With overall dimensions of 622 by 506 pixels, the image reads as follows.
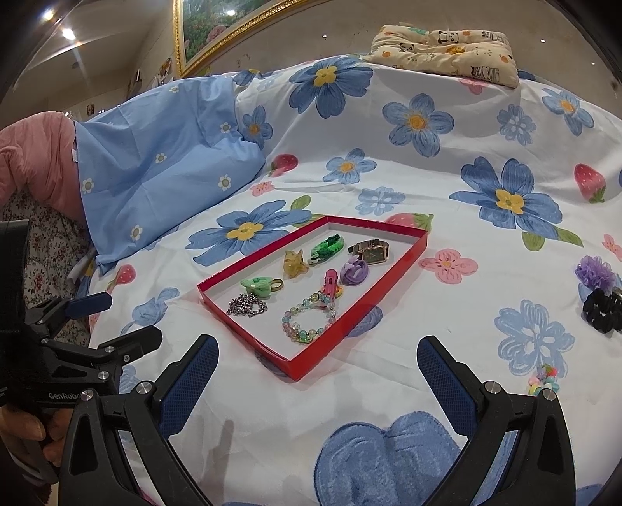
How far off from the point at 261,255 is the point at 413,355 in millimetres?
281

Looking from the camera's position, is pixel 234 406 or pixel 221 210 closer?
pixel 234 406

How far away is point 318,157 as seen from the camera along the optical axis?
67.3cm

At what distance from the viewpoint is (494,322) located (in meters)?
0.195

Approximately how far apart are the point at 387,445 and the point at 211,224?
1.951 ft

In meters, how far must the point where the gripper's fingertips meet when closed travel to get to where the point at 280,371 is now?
0.091

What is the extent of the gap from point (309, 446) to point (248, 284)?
22.5 cm

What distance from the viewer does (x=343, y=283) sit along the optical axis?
30.9 centimetres

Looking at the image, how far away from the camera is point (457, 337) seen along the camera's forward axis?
0.194m

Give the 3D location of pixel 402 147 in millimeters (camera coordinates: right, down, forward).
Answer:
(219, -305, 527)

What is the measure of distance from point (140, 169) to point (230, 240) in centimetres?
50.6

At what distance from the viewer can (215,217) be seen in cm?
60.4

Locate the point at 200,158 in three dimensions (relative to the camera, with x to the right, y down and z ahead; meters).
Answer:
(-0.395, -0.373, 0.690)

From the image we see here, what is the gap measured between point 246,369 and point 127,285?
14.36 inches

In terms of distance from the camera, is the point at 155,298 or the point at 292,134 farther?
the point at 292,134

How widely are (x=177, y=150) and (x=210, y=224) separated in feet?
1.365

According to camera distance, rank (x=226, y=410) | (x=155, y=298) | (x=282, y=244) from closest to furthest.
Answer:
1. (x=226, y=410)
2. (x=155, y=298)
3. (x=282, y=244)

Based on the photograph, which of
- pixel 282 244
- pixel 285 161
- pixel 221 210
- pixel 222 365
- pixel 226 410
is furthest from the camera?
pixel 285 161

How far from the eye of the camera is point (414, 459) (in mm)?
108

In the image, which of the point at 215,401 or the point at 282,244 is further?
the point at 282,244

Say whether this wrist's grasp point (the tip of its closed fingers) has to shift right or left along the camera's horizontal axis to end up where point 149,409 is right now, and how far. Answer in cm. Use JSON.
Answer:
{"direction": "left", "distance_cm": 5.6}

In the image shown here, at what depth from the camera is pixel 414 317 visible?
0.230 m

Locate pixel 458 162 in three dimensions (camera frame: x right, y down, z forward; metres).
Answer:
(0.345, -0.255, 0.467)

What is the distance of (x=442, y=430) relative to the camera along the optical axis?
0.123m

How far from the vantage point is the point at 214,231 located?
1.777ft

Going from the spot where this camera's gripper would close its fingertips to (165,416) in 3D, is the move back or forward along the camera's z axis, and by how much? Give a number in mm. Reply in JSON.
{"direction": "back", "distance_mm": 71}

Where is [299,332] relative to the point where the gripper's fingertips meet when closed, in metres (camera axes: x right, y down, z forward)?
(-0.018, 0.030, 0.111)
